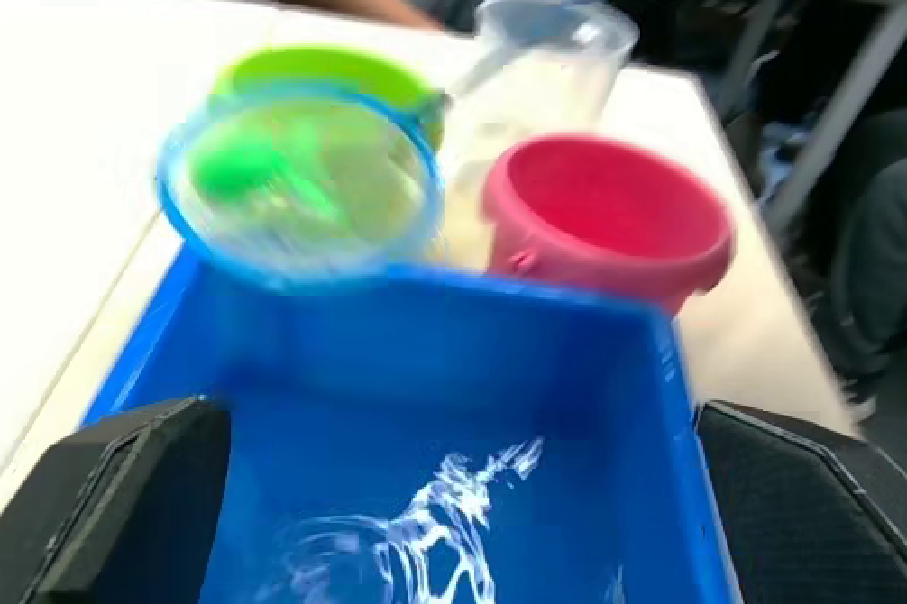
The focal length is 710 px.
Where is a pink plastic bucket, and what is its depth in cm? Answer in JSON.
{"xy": [592, 211], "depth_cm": 35.4}
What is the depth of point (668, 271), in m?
0.27
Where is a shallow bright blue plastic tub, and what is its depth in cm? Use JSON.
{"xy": [350, 390], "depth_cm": 28.9}
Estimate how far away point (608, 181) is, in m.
0.35
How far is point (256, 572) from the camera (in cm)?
23.6
